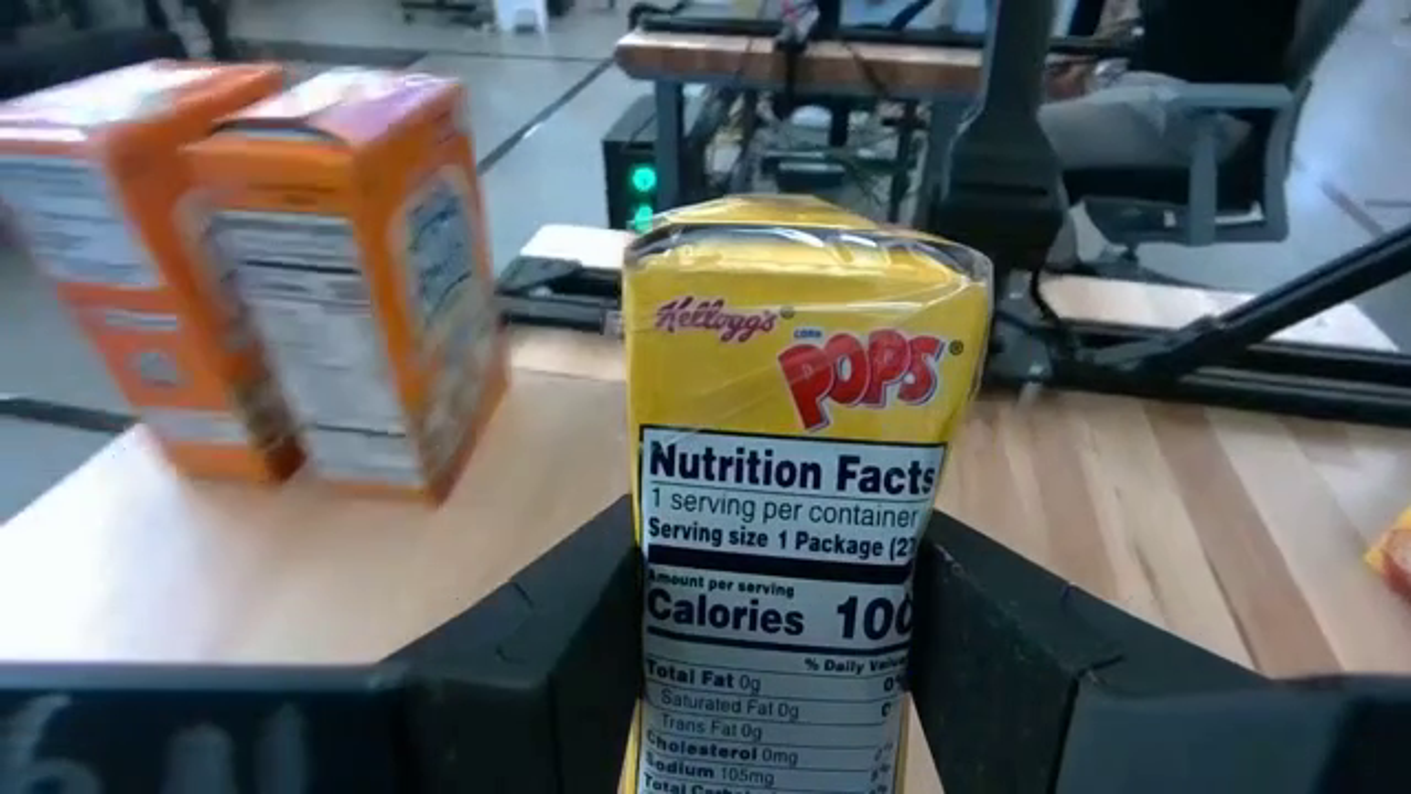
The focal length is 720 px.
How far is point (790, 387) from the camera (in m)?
0.080
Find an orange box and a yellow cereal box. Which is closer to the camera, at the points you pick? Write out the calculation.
Orange box: pixel (100, 190), depth ≈ 17.9 cm
Yellow cereal box: pixel (805, 312), depth ≈ 7.8 cm
Compare the depths: 7.8 < 17.9
Answer: yellow cereal box
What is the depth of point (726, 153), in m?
2.635
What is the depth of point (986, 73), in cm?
45.8
